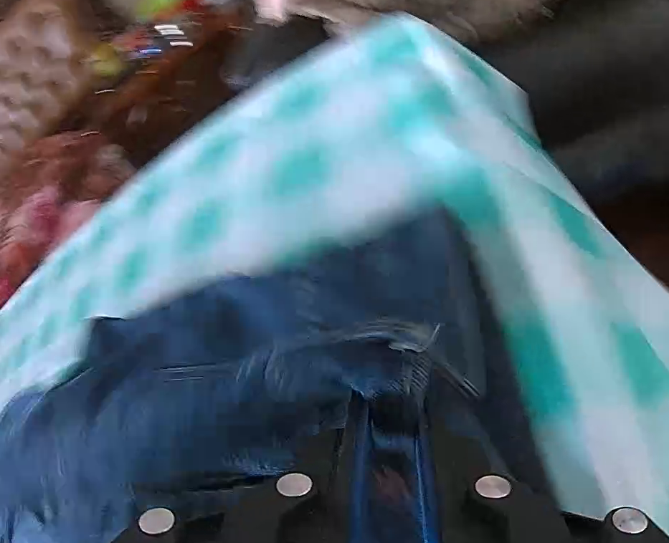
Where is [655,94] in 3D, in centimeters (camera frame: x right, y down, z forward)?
(51.9, -30.6, 54.7)

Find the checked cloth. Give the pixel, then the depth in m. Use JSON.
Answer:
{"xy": [315, 161], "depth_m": 0.367}

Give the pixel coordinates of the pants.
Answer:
(216, 412)

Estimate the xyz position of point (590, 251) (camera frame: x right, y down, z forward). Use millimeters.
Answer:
(175, -15, 268)

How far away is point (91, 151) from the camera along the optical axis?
1.228m

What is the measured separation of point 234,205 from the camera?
400 millimetres

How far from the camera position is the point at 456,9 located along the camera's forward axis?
0.567 metres

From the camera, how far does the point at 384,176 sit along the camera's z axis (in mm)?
312

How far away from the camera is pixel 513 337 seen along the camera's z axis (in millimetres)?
200

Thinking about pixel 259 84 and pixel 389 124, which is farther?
pixel 259 84

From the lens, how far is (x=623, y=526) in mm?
54

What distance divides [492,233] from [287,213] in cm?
17.4

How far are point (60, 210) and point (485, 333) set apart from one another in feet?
4.277

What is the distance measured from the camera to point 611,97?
55.9 cm

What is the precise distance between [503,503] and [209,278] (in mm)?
334

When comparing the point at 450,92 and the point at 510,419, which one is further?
the point at 450,92

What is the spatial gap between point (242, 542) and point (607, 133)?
0.783 meters

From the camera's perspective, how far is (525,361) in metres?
0.192

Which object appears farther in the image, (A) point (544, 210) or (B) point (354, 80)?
(B) point (354, 80)
